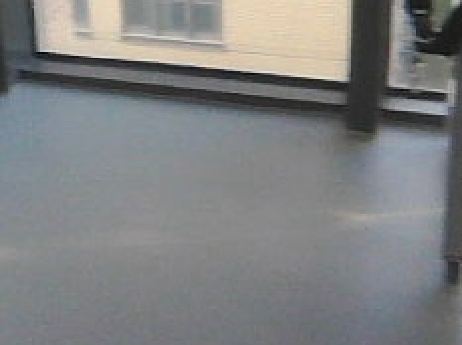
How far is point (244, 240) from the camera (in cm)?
171.5
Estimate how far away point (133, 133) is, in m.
2.065
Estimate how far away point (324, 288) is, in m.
1.585
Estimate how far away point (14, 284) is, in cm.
162.1
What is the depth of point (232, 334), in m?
1.478
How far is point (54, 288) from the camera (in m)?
1.620
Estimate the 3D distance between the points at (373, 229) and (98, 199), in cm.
51.8
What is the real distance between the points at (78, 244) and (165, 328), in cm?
30.1
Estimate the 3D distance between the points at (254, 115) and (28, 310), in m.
0.800
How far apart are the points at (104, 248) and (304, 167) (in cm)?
47.9
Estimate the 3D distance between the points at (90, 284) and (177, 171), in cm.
40.1
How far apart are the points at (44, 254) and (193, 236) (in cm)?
26.3
